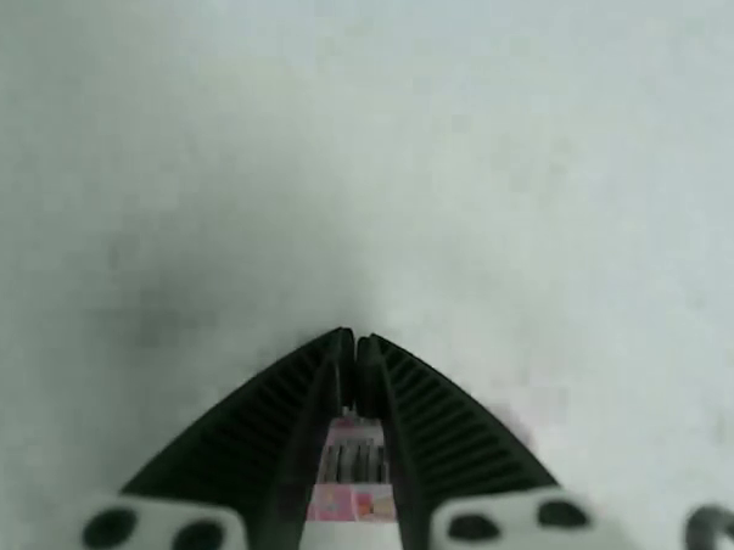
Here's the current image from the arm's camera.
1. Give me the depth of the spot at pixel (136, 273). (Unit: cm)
Maybe 13.1cm.
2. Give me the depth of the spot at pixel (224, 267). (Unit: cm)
Maybe 12.8cm.
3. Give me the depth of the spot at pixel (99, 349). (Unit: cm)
Maybe 13.9cm.
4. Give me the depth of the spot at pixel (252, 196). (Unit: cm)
Maybe 12.1cm.
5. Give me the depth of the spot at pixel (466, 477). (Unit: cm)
Maybe 8.8cm.
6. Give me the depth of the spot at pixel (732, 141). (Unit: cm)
Maybe 11.0cm.
